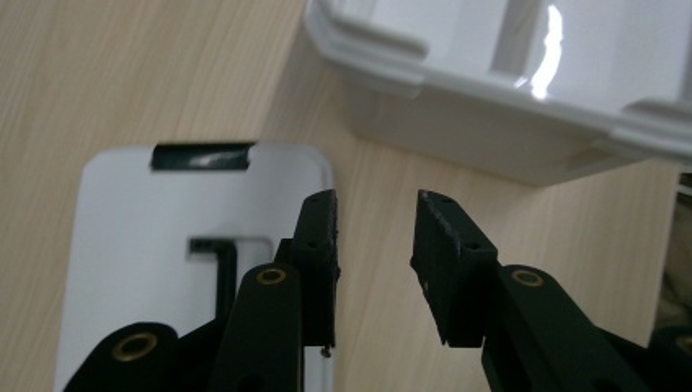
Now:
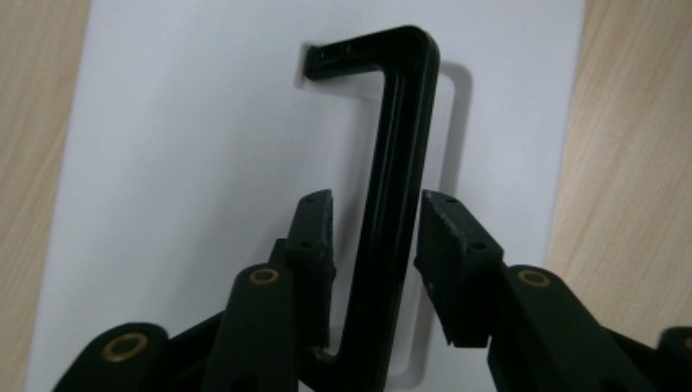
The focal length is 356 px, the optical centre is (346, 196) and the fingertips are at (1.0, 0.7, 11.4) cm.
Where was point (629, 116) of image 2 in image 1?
[377, 240]
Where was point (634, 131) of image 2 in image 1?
[381, 248]
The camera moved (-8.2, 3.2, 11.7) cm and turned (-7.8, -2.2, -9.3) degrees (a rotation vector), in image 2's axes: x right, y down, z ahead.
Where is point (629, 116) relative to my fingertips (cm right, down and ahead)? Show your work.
Same point in image 1: (377, 240)
Lens distortion: small
Corrected for the turn = (377, 240) rotated by (7.8, 2.2, 9.3) degrees = (387, 197)
Parallax in x = 387 - 629 = -242 px
Pixels from centre = 387 - 346 = 41 px
Depth = (focal length * move right - pixels from centre * move ahead) / parallax = (356 * (-8.2) - 41 * 11.7) / (-242) = (-2919.2 - 479.7) / (-242) = -3398.9 / (-242) = 14.0 cm
Right of the camera ~ 11.3 cm
Down from the camera ~ -3.2 cm
Offset = (right, down, depth) - fingertips = (11.3, -3.2, 14.0) - (1.0, 0.7, 11.4) = (10.3, -3.9, 2.6) cm
If I closed now, would that point be between the fingertips? no
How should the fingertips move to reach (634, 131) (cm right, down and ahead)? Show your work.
Same point in image 1: (381, 248)
Lens distortion: small
Corrected for the turn = (381, 248) rotated by (7.8, 2.2, 9.3) degrees = (389, 206)
Parallax in x = 389 - 634 = -245 px
Pixels from centre = 389 - 346 = 43 px
Depth = (focal length * move right - pixels from centre * move ahead) / parallax = (356 * (-8.2) - 43 * 11.7) / (-245) = (-2919.2 - 503.1) / (-245) = -3422.3 / (-245) = 14.0 cm
Right of the camera ~ 11.5 cm
Down from the camera ~ -2.6 cm
Offset = (right, down, depth) - fingertips = (11.5, -2.6, 14.0) - (1.0, 0.7, 11.4) = (10.5, -3.3, 2.6) cm
If I closed now, would that point be between the fingertips? no
